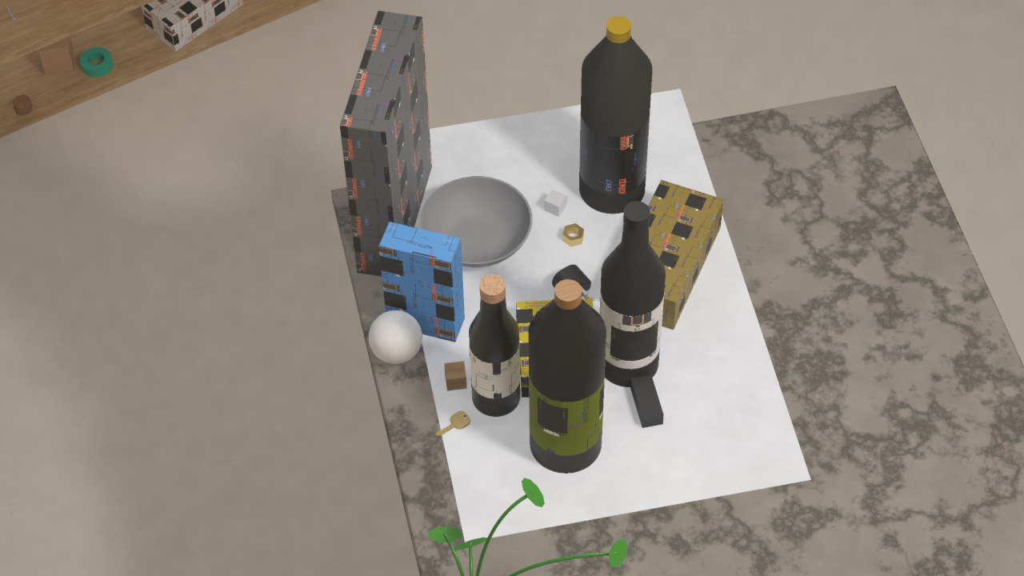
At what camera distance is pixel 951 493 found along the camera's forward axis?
99.70 inches

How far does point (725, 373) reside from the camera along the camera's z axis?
8.658 feet

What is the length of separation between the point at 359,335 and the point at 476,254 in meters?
0.865

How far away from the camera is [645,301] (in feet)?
8.161

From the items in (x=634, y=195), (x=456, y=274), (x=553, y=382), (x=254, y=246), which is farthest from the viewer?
(x=254, y=246)

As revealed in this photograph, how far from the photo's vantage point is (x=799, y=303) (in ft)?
8.865

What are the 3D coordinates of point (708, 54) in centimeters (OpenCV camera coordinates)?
(36.6, -43.6, 395.3)

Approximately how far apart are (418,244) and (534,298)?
0.220 meters

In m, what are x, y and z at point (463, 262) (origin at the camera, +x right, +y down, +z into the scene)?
(-0.061, -0.032, 2.694)

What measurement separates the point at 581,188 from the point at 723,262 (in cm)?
21.4

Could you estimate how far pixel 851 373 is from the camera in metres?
2.637

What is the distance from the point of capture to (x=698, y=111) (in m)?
3.869

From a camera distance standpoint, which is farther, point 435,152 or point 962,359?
point 435,152

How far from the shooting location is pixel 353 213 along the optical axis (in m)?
2.638

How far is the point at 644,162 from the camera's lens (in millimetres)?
2745

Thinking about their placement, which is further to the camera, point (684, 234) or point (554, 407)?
point (684, 234)

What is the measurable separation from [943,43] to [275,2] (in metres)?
1.260
